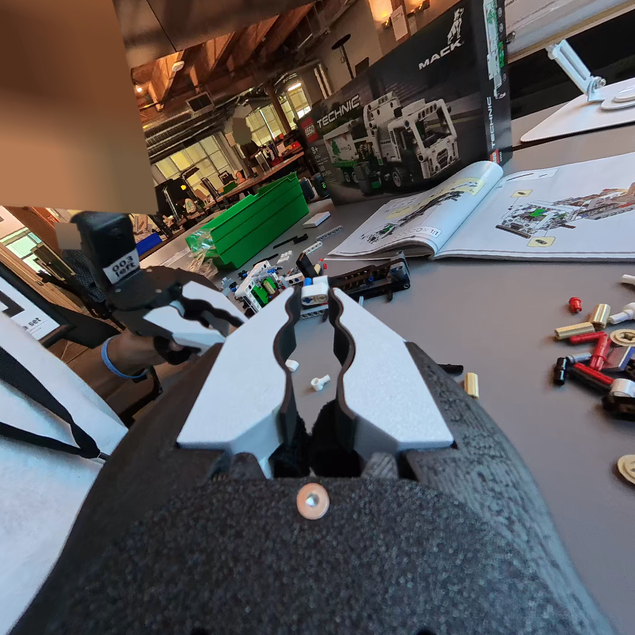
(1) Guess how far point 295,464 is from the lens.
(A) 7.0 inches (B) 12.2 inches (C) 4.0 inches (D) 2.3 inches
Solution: A
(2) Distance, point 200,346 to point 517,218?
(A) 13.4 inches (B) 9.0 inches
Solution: A
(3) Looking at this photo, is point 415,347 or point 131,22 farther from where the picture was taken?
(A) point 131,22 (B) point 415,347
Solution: A
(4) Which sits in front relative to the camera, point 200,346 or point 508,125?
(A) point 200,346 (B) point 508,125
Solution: A
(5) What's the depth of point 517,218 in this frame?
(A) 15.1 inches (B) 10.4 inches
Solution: B
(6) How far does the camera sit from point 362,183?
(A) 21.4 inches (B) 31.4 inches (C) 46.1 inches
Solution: A
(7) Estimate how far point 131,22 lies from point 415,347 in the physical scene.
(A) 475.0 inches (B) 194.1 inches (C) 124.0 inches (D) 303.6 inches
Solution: B
